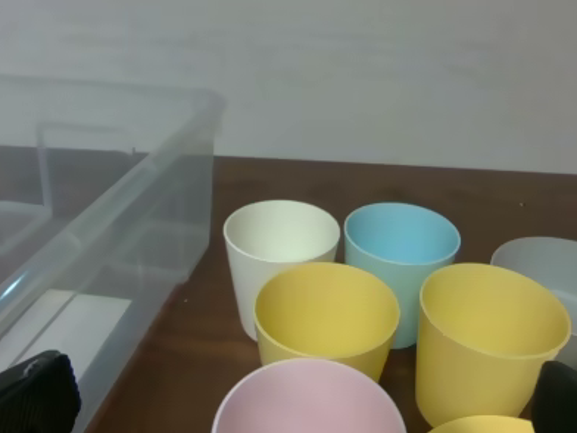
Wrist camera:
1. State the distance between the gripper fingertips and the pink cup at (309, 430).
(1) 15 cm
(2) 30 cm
(1)
